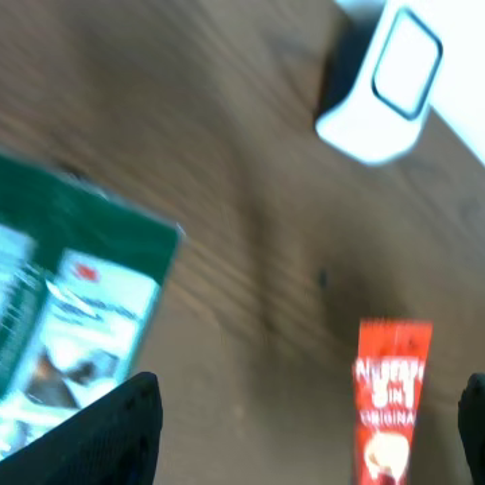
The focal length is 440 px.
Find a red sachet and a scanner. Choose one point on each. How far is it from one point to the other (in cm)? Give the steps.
Red sachet: pixel (394, 402), depth ≈ 17.2 cm
Scanner: pixel (392, 81), depth ≈ 38.5 cm
Difference across the image ≈ 21.0 cm
Depth difference = 38.5 - 17.2 = 21.3 cm
Distance = sqrt(difference across the image^2 + depth difference^2) = sqrt(21.0^2 + 21.3^2) = 29.9 cm
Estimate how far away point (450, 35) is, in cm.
45.5
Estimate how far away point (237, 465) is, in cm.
33.3
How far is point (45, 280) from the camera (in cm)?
24.6
